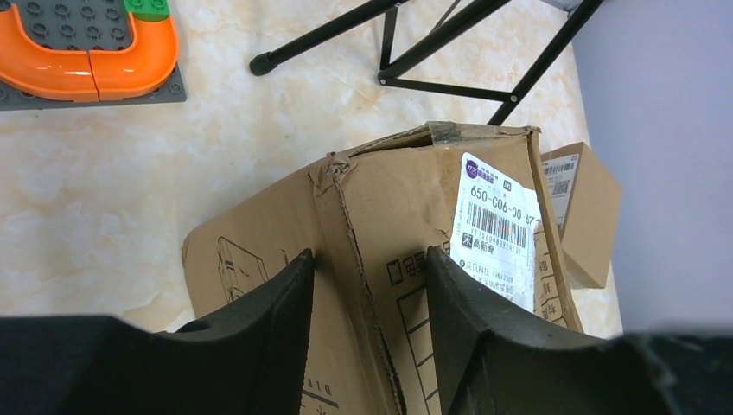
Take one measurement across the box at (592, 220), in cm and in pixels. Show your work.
True span ≈ 20.0 cm
Endpoints: (574, 143), (606, 280)
Apparent span = √((606 - 574)² + (280 - 143)²) = 141 px
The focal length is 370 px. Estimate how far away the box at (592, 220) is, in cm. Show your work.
Depth = focal length × true span / apparent span = 370 × 20.0 / 141 = 52.5 cm
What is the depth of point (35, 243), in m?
0.263
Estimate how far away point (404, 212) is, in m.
0.143
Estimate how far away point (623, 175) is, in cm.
74.8
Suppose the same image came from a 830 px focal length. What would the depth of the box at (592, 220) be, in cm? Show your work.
Depth = focal length × true span / apparent span = 830 × 20.0 / 141 = 117.7 cm
